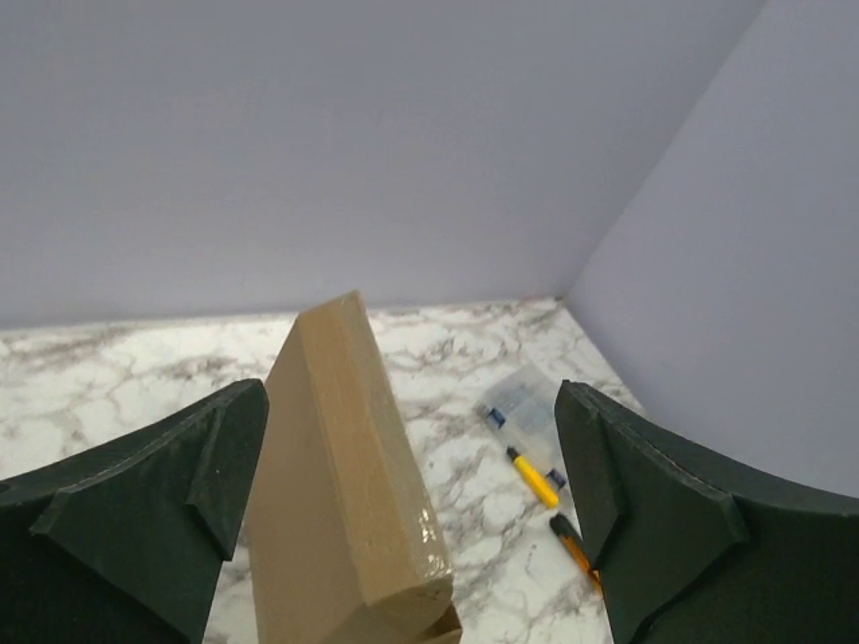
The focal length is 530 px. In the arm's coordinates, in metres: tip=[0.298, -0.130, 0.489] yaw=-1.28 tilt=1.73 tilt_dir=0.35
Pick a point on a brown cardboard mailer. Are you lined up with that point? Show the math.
Brown cardboard mailer: pixel (350, 560)
Spot straight below the gripper: below the image
Offset right in the image ≈ 0.035 m
Offset up in the image ≈ 0.065 m
Image right, in the arm's axes = (cos(yaw), sin(yaw)) = (cos(-1.28), sin(-1.28)) = (0.287, -0.958)
Image up, in the arm's axes = (-sin(yaw), cos(yaw)) = (0.958, 0.287)
Move = offset right · image right + offset up · image up = 0.035 · (0.287, -0.958) + 0.065 · (0.958, 0.287) = (0.072, -0.015) m
Goal = tip + move = (0.298, -0.130) + (0.072, -0.015) = (0.370, -0.145) m
Length of the move = √(0.072² + (-0.015)²) = 0.074 m
Lined up (within 0.02 m)? 0.074 ≥ 0.02, so no
